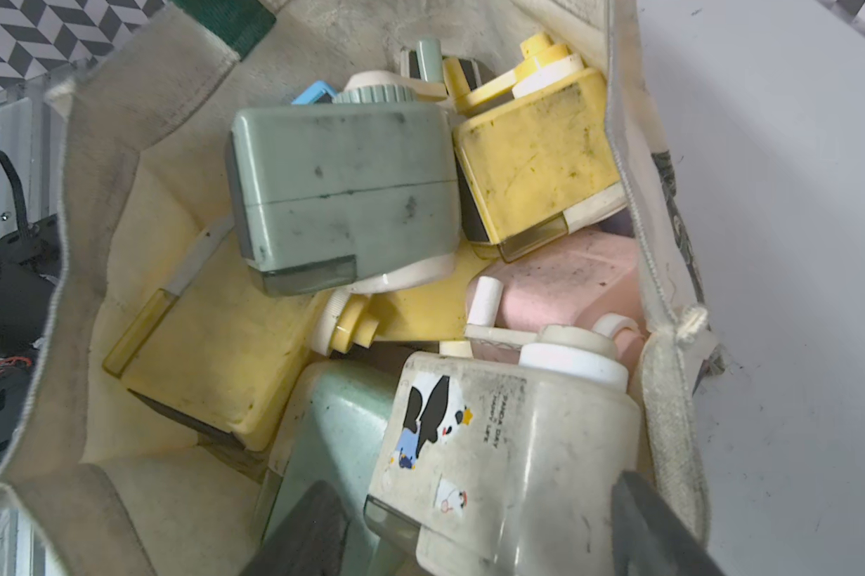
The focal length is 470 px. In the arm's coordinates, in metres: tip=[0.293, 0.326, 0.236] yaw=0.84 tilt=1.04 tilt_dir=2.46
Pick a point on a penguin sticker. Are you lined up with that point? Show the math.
Penguin sticker: pixel (426, 419)
Where the gripper would land if it went straight down: (453, 516)
Offset right in the image ≈ -0.008 m
Offset up in the image ≈ 0.026 m
Image right, in the arm's axes = (cos(yaw), sin(yaw)) = (cos(0.84), sin(0.84)) = (0.667, 0.745)
Image up, in the arm's axes = (-sin(yaw), cos(yaw)) = (-0.745, 0.667)
Move = offset right × image right + offset up × image up = -0.008 × (0.667, 0.745) + 0.026 × (-0.745, 0.667) = (-0.025, 0.011) m
Goal = tip + move = (0.293, 0.326) + (-0.025, 0.011) = (0.268, 0.337) m
Distance to move = √((-0.025)² + 0.011²) = 0.027 m
Lined up (within 0.02 m)? 0.027 ≥ 0.02, so no
